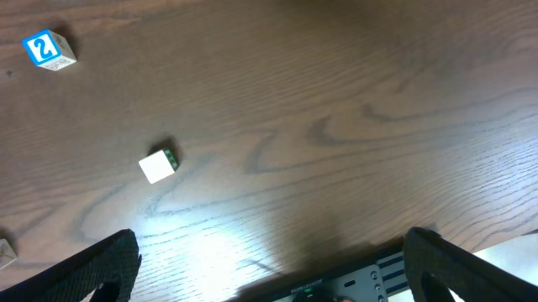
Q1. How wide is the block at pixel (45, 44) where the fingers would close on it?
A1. I'd say 3.9 centimeters.

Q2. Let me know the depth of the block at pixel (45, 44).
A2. It's about 28.5 centimeters away.

